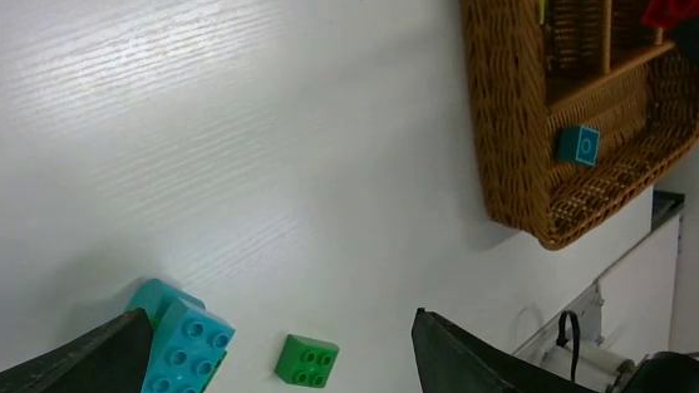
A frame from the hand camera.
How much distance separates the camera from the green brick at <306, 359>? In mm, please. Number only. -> 355
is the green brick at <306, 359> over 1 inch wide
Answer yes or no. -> yes
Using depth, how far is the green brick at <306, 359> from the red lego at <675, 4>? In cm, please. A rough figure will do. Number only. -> 32
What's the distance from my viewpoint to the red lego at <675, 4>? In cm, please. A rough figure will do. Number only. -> 29
